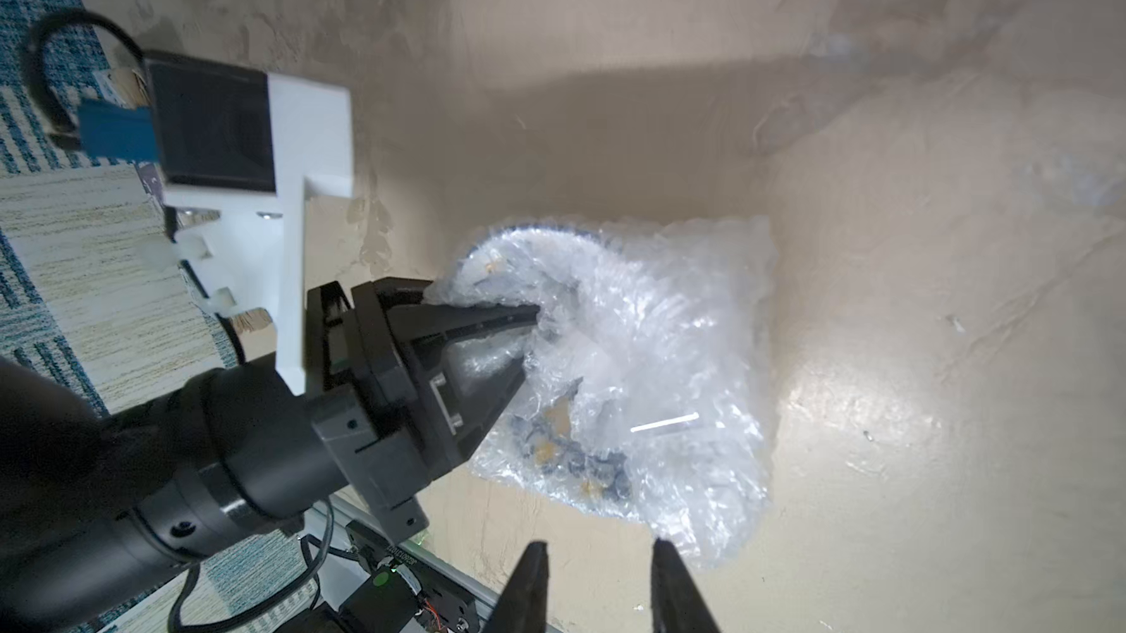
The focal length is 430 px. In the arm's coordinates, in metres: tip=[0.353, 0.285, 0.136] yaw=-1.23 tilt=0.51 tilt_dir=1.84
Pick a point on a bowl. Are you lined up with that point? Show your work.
Bowl: at (564, 442)
Going straight down, the gripper lands at: (733, 346)
Gap right in the image ≈ -0.056 m
Gap up in the image ≈ -0.036 m
Image right, in the arm's axes = (cos(yaw), sin(yaw)) = (cos(-1.23), sin(-1.23)) = (0.334, -0.942)
Image up, in the arm's axes = (-sin(yaw), cos(yaw)) = (0.942, 0.334)
Move = gap right × image right + gap up × image up = -0.056 × (0.334, -0.942) + (-0.036) × (0.942, 0.334) = (-0.053, 0.041) m
Target = tip + move = (0.353, 0.285) + (-0.053, 0.041) = (0.300, 0.326) m
Length of the move = √((-0.053)² + 0.041²) = 0.067 m
Lined up (within 0.02 m)? 0.067 ≥ 0.02, so no
